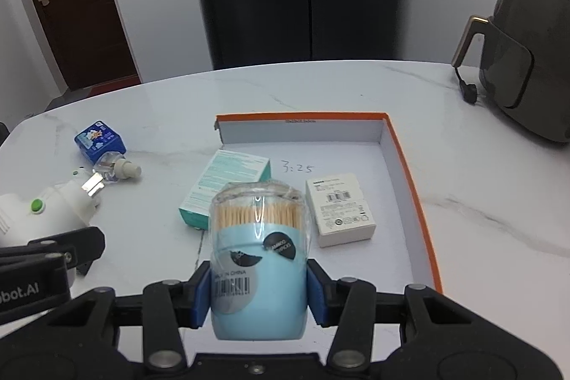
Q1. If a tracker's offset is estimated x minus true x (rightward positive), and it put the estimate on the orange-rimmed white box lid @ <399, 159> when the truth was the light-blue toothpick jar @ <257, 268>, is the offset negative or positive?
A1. positive

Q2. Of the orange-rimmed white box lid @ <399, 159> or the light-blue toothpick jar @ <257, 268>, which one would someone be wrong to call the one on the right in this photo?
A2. the light-blue toothpick jar

